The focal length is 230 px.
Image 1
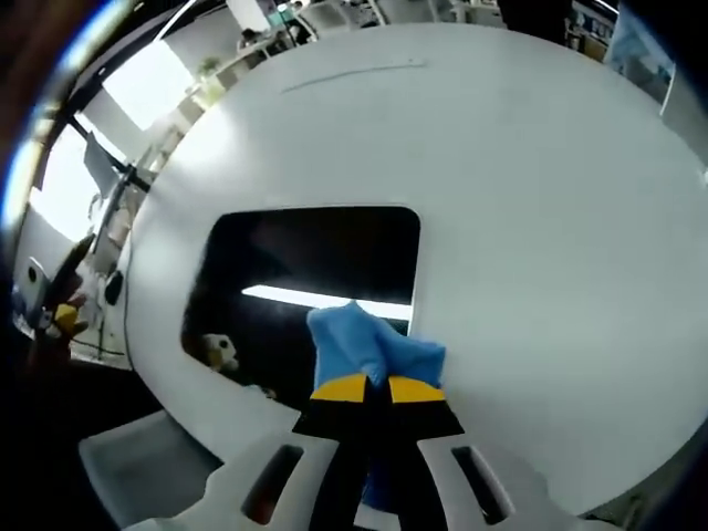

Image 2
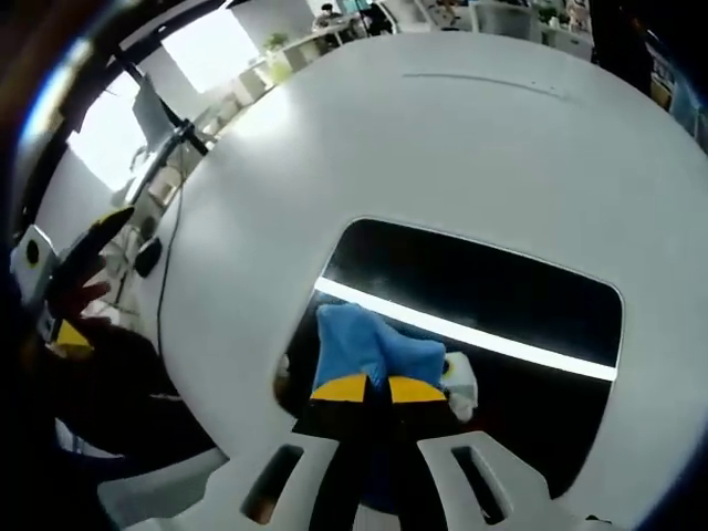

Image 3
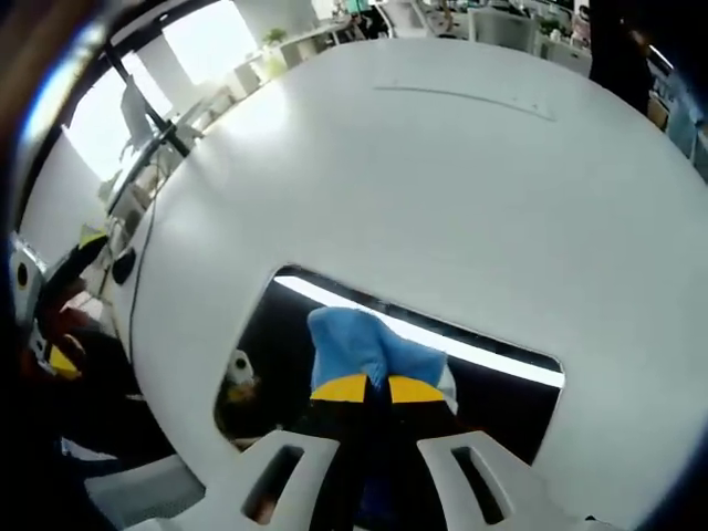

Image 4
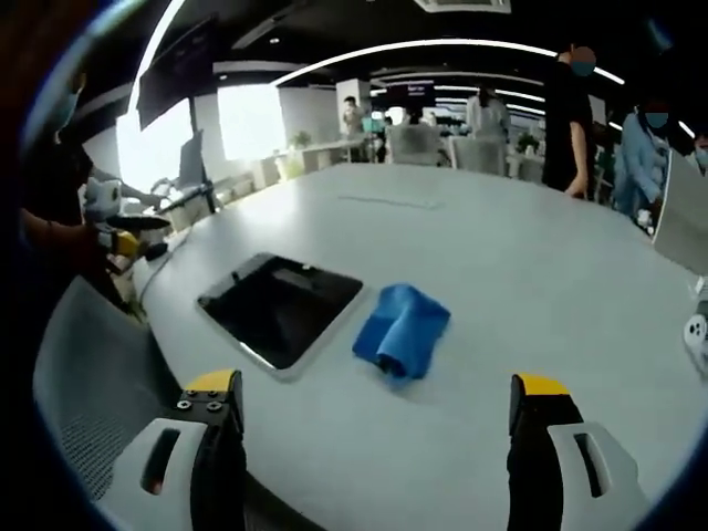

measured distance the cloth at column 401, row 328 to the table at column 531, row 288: 0.21 meters.
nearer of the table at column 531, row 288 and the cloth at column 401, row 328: The cloth.
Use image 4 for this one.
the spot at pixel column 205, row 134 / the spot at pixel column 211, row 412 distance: 5.31 meters.
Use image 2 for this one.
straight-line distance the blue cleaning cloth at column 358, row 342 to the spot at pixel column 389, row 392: 0.03 meters.
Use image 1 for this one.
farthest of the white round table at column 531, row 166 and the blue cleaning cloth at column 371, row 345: The white round table.
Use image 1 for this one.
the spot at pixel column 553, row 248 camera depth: 0.13 meters.
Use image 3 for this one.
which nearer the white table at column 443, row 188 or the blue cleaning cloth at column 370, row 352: The blue cleaning cloth.
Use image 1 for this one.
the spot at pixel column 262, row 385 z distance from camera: 0.15 meters.
